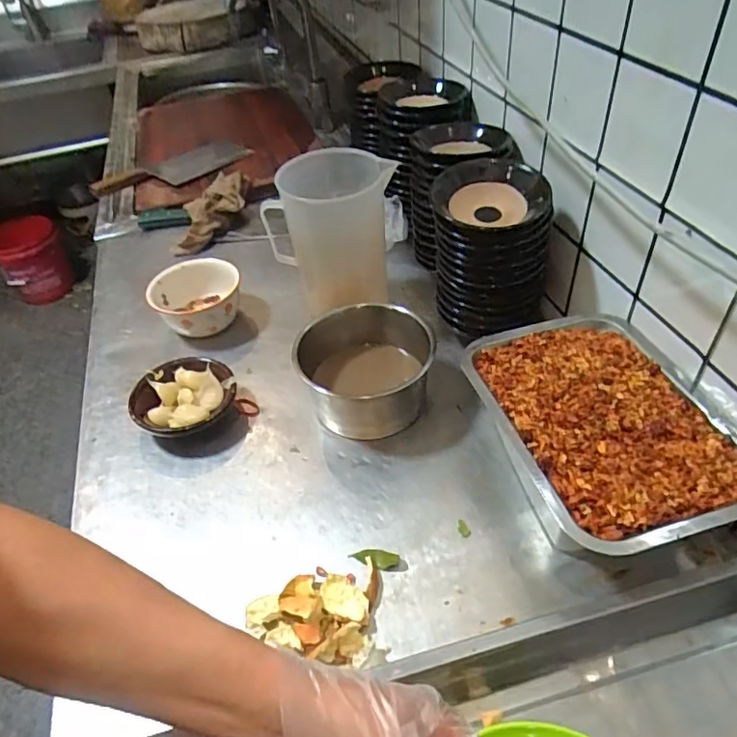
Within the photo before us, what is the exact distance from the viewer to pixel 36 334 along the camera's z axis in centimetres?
206.1

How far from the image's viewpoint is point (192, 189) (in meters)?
1.070

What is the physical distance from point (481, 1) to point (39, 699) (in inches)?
60.25

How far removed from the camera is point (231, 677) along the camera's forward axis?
30.9cm

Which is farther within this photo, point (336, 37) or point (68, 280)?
point (68, 280)

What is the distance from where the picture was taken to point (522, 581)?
50.2cm

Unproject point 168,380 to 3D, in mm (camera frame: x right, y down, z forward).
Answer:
(-243, 15, 679)

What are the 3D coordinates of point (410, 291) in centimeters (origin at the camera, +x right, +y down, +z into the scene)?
(6.6, -12.0, 87.3)

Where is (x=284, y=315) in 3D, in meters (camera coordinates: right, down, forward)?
(-0.124, -0.077, 0.818)

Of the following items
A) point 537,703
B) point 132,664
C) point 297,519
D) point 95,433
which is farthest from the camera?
point 95,433

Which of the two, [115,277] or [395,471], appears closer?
[395,471]

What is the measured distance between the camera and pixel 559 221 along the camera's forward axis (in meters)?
0.655

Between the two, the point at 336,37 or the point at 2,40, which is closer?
the point at 336,37

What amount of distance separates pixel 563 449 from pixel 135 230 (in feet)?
2.686

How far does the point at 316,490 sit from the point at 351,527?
6.0cm

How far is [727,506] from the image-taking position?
1.384 feet

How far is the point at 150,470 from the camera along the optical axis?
2.026ft

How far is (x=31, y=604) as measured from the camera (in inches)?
11.59

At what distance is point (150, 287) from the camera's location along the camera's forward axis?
776 mm

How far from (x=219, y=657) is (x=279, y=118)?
1.204 meters

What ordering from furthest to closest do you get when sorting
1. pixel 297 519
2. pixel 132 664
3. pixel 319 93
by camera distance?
pixel 319 93, pixel 297 519, pixel 132 664

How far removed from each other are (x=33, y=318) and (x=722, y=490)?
229.6 cm

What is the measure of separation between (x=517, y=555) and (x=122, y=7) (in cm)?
188.3
